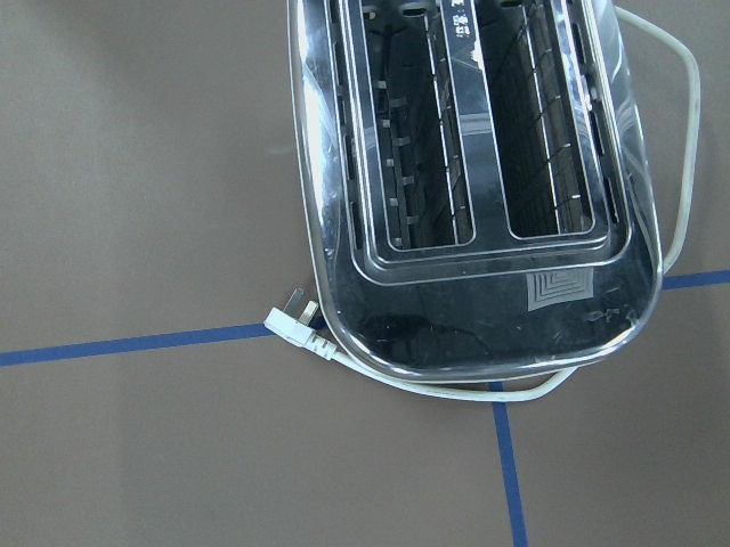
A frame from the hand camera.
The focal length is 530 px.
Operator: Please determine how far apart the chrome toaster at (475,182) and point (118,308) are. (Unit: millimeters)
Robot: 300 millimeters
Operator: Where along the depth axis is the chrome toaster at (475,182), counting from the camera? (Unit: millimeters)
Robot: 230 millimeters
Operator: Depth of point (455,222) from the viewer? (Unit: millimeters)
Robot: 249 millimeters
